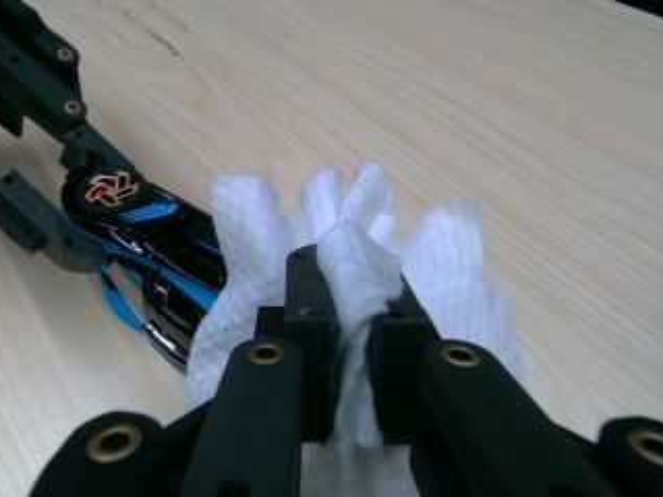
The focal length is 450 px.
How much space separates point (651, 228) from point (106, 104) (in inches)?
12.31

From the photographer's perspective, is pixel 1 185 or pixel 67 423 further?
pixel 67 423

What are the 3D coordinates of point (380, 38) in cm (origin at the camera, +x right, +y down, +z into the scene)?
(3.6, -15.8, 34.2)

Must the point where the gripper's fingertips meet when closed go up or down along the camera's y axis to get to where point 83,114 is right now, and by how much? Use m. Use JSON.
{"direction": "up", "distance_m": 0.055}

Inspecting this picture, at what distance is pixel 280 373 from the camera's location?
0.063 metres

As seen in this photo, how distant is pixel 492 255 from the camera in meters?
0.218

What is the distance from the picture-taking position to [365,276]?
0.283 ft

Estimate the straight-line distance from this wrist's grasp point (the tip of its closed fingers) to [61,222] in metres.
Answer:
0.094

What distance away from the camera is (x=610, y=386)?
0.182 m

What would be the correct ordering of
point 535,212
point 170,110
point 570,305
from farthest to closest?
point 170,110
point 535,212
point 570,305

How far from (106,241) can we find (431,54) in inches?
10.84

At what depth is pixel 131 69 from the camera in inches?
11.79

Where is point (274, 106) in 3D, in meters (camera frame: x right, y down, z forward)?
(-0.036, -0.089, 0.281)

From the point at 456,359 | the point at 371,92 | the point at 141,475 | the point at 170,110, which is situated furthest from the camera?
the point at 371,92

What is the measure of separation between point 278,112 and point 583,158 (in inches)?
7.02

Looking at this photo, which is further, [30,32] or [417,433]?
[30,32]

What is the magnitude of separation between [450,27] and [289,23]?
4.96 inches

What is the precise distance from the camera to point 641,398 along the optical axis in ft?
0.589

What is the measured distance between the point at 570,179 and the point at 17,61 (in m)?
0.265

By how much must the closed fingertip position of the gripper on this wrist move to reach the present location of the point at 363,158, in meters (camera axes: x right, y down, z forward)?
(0.019, -0.057, 0.143)

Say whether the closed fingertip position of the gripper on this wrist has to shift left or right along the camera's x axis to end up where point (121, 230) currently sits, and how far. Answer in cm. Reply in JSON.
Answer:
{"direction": "left", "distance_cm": 6.9}

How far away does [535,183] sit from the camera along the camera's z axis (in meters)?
0.252

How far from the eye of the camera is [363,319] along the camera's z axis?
0.265 feet

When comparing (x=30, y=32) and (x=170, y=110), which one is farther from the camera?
(x=170, y=110)

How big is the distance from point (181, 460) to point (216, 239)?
73 mm

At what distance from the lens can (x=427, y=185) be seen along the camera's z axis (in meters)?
0.245

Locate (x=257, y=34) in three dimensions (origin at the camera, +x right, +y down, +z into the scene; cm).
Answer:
(-5.6, -16.3, 33.8)
